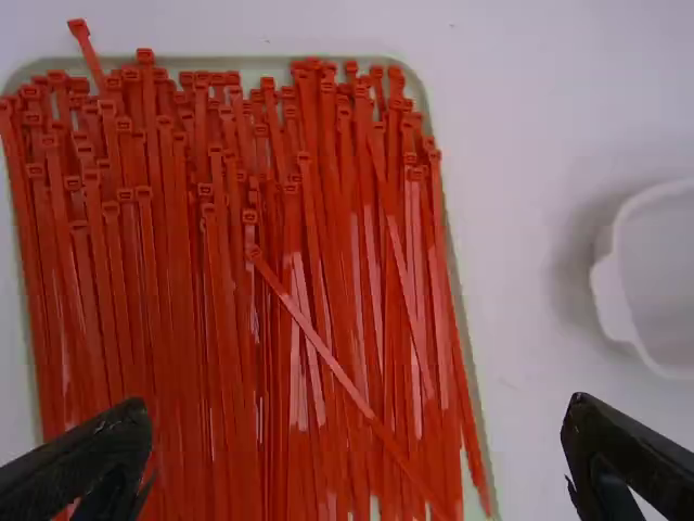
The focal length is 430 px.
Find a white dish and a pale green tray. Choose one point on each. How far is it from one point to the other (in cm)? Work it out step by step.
White dish: pixel (651, 282), depth ≈ 35.4 cm
Pale green tray: pixel (409, 80), depth ≈ 31.0 cm
Difference across the image ≈ 25.8 cm
Depth difference = 35.4 - 31.0 = 4.4 cm
Straight-line distance = √(difference across the image² + depth difference²) = √(25.8² + 4.4²) = 26.2 cm
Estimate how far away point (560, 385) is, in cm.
32.3
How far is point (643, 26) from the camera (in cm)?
38.9
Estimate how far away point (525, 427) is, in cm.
31.1
